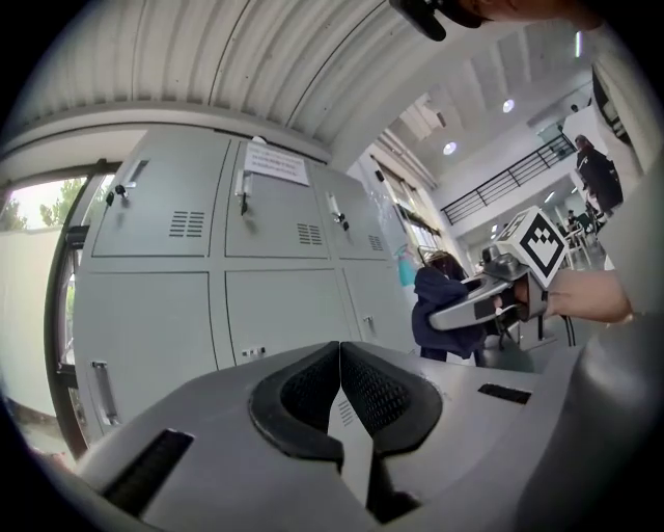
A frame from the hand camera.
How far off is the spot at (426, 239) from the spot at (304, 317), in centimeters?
433.0 centimeters.
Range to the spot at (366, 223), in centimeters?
62.2 centimeters.
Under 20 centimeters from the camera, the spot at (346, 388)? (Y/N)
Y.
